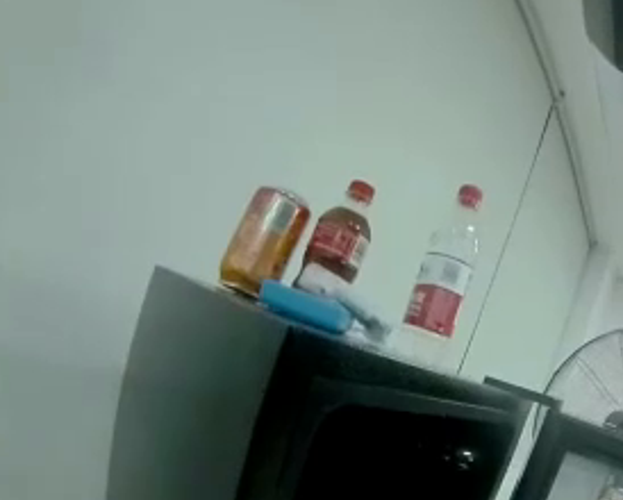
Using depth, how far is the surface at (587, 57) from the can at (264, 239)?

1783 mm.

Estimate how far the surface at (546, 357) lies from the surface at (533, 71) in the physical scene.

1980 mm.

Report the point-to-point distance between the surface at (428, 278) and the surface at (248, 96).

520 mm.

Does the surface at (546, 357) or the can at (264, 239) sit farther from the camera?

The surface at (546, 357).

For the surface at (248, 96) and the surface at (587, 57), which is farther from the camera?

The surface at (587, 57).

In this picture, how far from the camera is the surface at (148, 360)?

325 mm.

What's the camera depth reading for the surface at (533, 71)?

1341 mm.

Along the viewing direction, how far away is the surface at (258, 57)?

692 mm.

